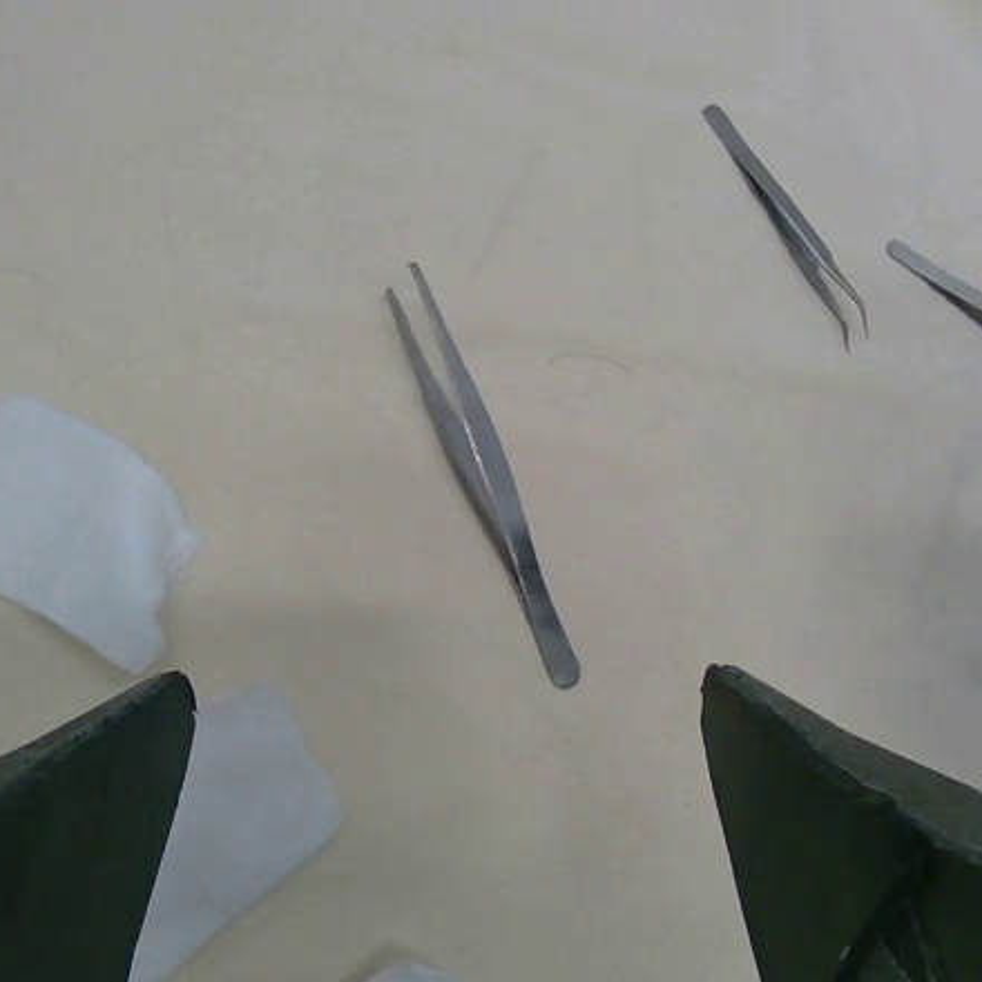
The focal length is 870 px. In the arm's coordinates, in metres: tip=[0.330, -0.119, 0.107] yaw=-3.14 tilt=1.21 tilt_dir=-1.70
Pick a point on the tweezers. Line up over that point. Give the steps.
Tweezers: at (465, 429)
Where the gripper would land: (339, 745)
Offset right in the image ≈ 0.032 m
Offset up in the image ≈ 0.098 m
Image right, in the arm's axes = (cos(yaw), sin(yaw)) = (cos(-3.14), sin(-3.14)) = (-1.000, -0.002)
Image up, in the arm's axes = (-sin(yaw), cos(yaw)) = (0.002, -1.000)
Move = offset right × image right + offset up × image up = 0.032 × (-1.000, -0.002) + 0.098 × (0.002, -1.000) = (-0.032, -0.098) m
New position = tip + move = (0.330, -0.119) + (-0.032, -0.098) = (0.298, -0.217) m
Distance to move = √((-0.032)² + (-0.098)²) = 0.103 m
Lined up already (within 0.02 m)? 0.103 ≥ 0.02, so no
